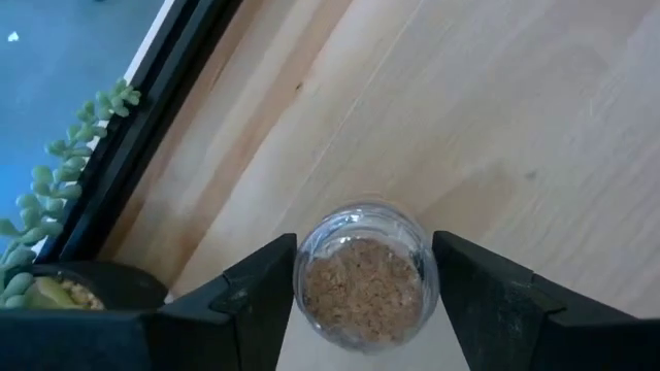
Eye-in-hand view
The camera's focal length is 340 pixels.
The lateral correction needed for the small green plant near (62,206) is to the left.
